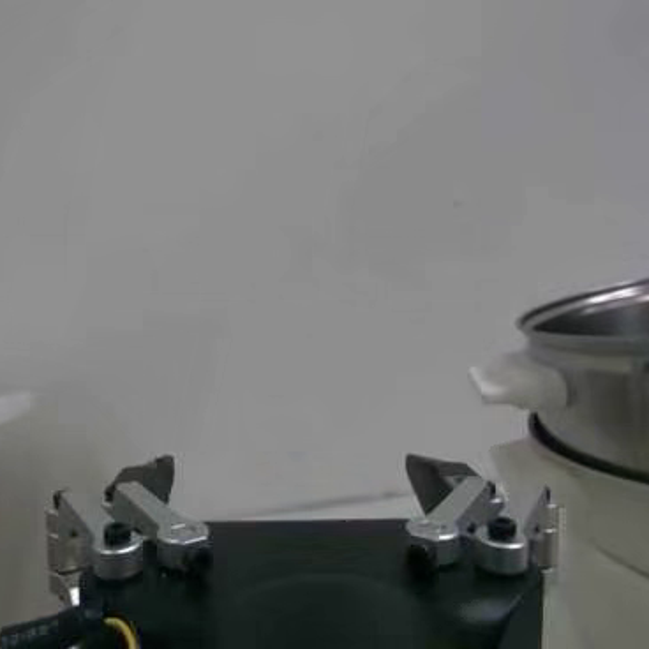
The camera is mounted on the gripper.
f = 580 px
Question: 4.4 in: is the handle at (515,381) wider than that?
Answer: no

